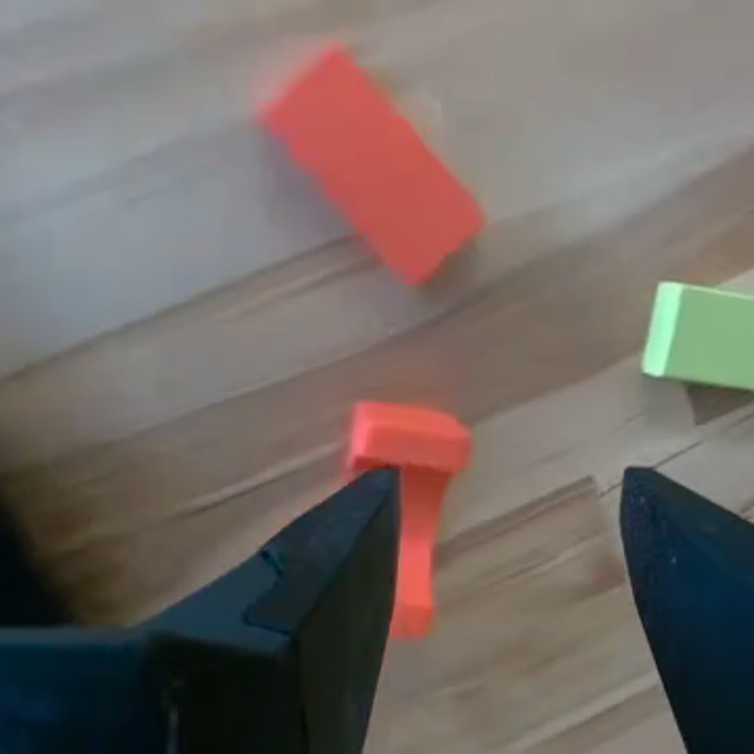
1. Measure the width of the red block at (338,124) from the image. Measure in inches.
1.1 inches
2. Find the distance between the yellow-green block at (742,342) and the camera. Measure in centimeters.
The camera is 21.5 centimeters from the yellow-green block at (742,342).
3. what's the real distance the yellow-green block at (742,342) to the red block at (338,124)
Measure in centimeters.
roughly 13.8 centimeters
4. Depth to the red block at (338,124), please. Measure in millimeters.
Around 178 millimeters.
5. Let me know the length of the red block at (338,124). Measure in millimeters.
60 millimeters end to end.
